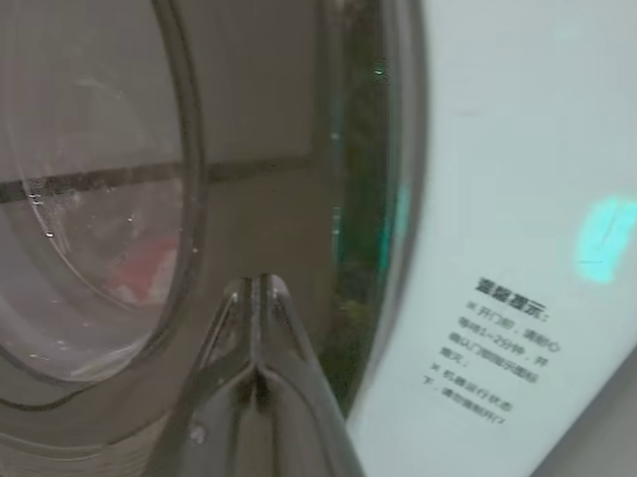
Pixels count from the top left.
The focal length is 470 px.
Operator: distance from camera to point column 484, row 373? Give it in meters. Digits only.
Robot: 0.167
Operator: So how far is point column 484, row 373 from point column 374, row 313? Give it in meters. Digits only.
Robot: 0.042
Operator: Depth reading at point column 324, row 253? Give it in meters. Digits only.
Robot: 0.150
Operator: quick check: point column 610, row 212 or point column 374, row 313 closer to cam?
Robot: point column 610, row 212
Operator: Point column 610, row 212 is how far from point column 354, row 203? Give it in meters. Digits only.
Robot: 0.070
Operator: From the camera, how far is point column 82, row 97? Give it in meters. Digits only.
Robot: 0.227
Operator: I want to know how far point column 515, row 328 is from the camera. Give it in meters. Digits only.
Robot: 0.158
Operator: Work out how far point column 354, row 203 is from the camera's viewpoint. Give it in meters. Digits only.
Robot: 0.143
